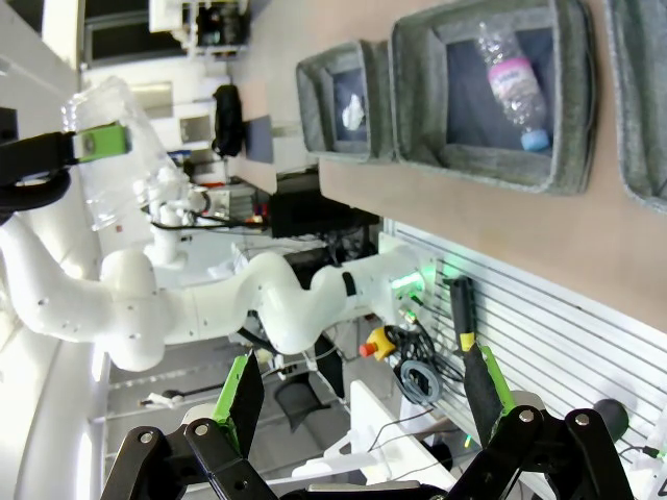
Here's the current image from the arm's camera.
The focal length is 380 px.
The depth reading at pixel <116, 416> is 312 cm.
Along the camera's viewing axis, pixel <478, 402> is 12 cm out.
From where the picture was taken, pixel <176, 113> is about 535 cm away.
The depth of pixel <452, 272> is 82 cm.
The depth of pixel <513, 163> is 44 cm.
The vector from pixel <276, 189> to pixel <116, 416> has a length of 291 cm.
